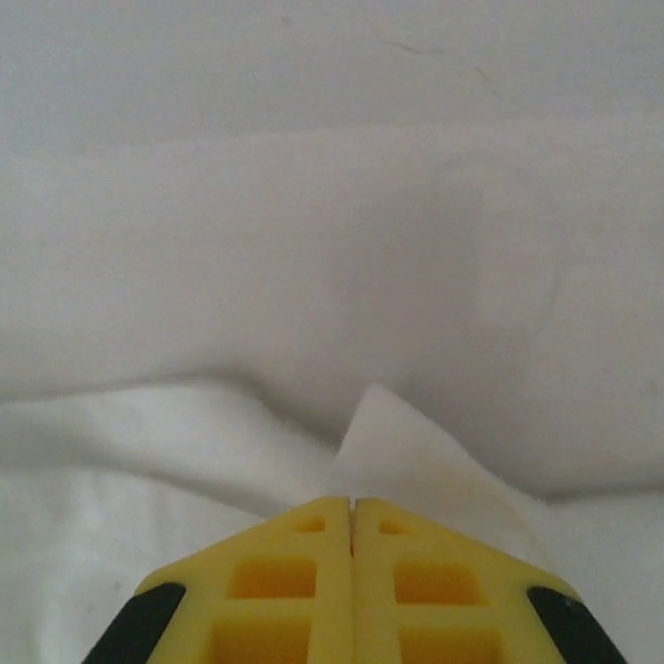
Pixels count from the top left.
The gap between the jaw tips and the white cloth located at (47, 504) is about 0.083 m.
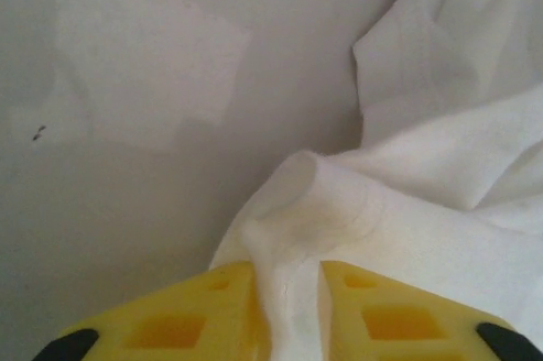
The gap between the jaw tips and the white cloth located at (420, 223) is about 0.031 m.
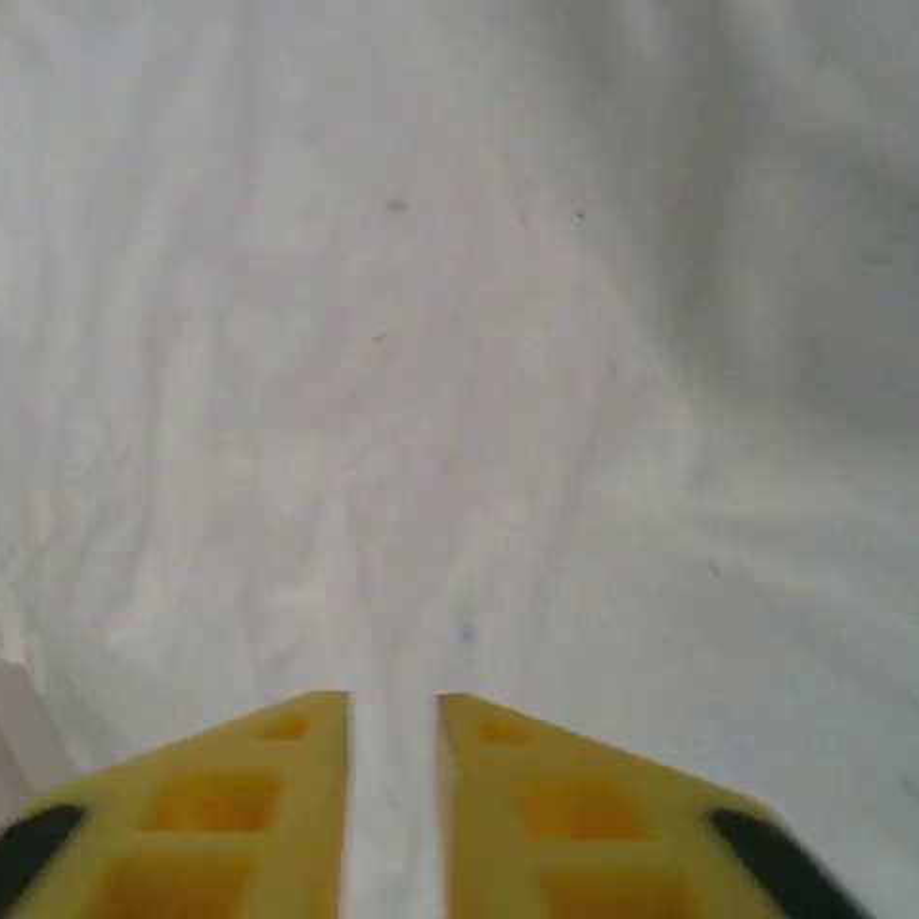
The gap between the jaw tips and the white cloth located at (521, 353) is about 0.095 m.
